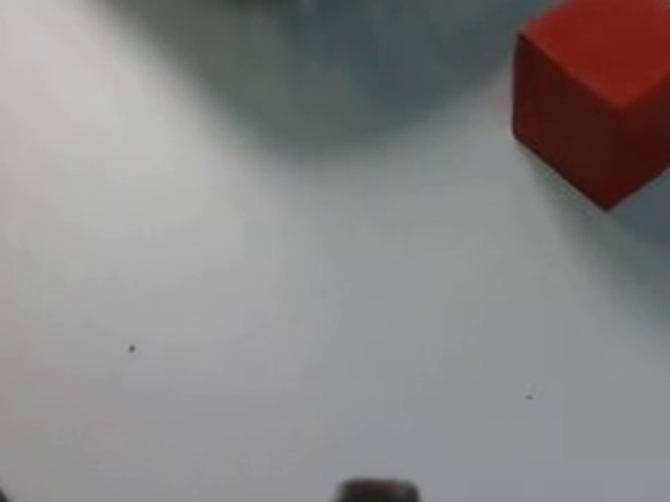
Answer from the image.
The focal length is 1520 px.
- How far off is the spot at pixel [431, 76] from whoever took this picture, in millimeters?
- The camera is 551mm from the spot at pixel [431, 76].
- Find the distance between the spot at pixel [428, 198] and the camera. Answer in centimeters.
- 51.3cm from the camera.
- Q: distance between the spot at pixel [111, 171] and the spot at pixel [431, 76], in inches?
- I get 4.7in.
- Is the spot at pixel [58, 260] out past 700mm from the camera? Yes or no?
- No
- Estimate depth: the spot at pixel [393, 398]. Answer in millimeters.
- Its depth is about 463mm.
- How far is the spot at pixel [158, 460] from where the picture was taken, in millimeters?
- Around 456mm.
